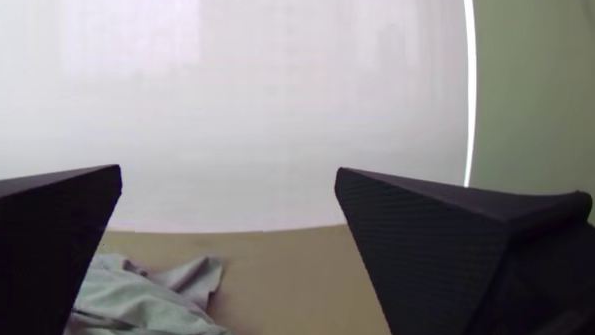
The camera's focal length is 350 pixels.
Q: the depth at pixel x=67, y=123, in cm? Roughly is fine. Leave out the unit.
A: 53
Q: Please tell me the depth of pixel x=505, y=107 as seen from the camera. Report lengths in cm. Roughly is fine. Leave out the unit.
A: 73
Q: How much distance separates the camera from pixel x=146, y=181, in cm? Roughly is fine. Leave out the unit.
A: 59
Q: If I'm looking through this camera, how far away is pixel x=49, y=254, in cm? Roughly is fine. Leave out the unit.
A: 6
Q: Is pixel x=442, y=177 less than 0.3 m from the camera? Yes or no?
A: no
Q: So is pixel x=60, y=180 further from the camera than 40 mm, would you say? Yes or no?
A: yes
